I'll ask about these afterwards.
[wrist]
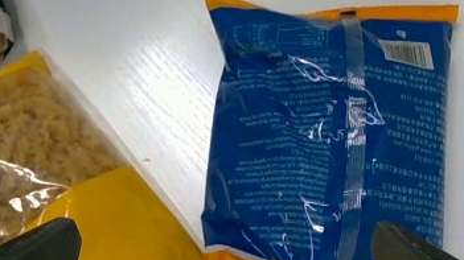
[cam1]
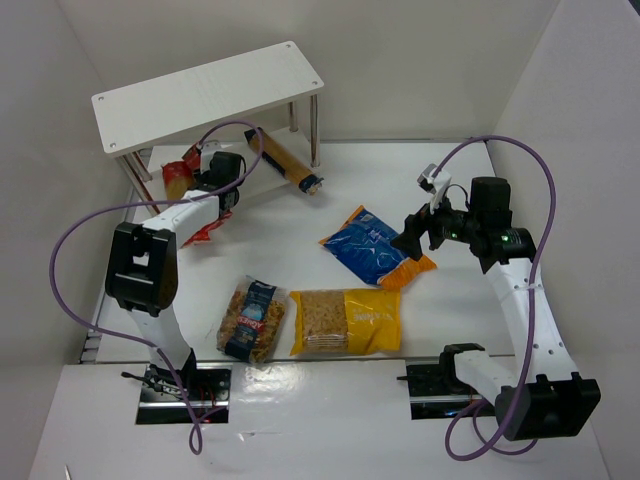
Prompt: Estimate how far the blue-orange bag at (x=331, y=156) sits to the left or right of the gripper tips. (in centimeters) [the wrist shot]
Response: Right 6.0 centimetres

